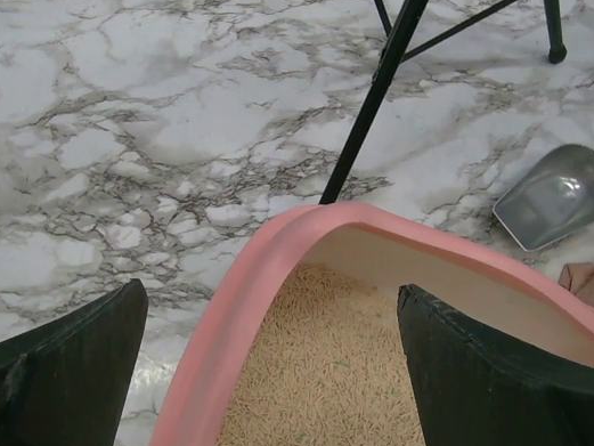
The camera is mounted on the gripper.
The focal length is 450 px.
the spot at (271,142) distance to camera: 44.9 cm
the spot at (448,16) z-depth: 55.2 cm
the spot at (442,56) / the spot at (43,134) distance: 43.7 cm
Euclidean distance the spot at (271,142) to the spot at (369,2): 23.3 cm
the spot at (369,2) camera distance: 54.2 cm
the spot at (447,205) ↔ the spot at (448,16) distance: 25.7 cm
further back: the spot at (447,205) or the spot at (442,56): the spot at (442,56)
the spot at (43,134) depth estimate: 41.8 cm
